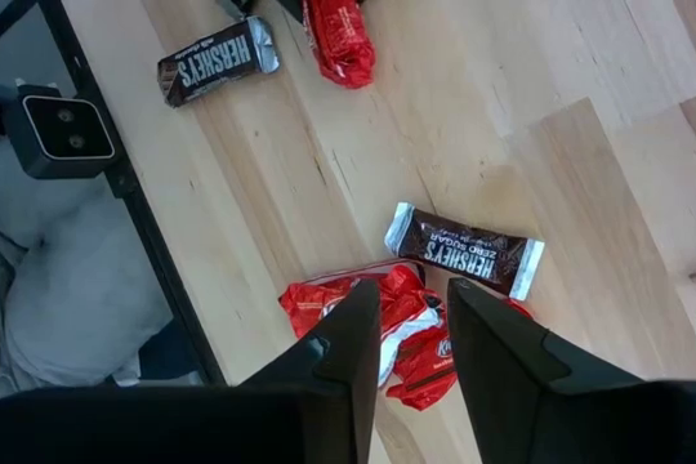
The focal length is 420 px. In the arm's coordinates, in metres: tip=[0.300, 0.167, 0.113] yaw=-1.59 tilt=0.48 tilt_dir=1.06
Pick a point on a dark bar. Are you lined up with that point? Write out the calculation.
Dark bar: pixel (469, 251)
Where the gripper would land: (497, 239)
Gap right in the image ≈ -0.013 m
Gap up in the image ≈ -0.006 m
Image right, in the arm's axes = (cos(yaw), sin(yaw)) = (cos(-1.59), sin(-1.59)) = (-0.019, -1.000)
Image up, in the arm's axes = (-sin(yaw), cos(yaw)) = (1.000, -0.019)
Move = gap right × image right + gap up × image up = -0.013 × (-0.019, -1.000) + (-0.006) × (1.000, -0.019) = (-0.006, 0.013) m
Target = tip + move = (0.300, 0.167) + (-0.006, 0.013) = (0.294, 0.180) m
Distance to move = √((-0.006)² + 0.013²) = 0.014 m
Lined up (within 0.02 m)? 0.014 < 0.02, so yes
